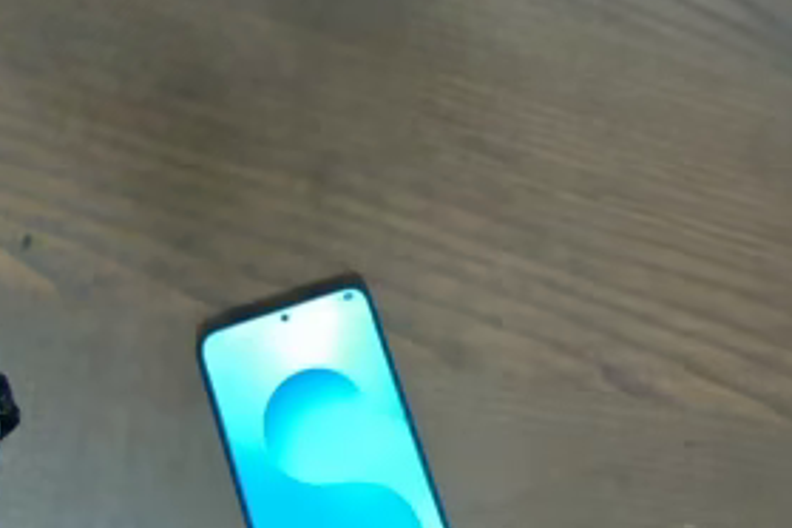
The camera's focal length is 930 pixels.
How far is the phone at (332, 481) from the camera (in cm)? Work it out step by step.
Actual span ≈ 7.3 cm
Endpoints: (245, 511), (420, 453)
Span in pixels = √((420 - 245)² + (511 - 453)²) = 184 px
Depth = focal length × actual span / span in pixels = 930 × 7.3 / 184 = 36.9 cm
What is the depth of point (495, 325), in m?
0.421
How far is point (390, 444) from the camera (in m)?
0.379
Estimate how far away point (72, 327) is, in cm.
36.7
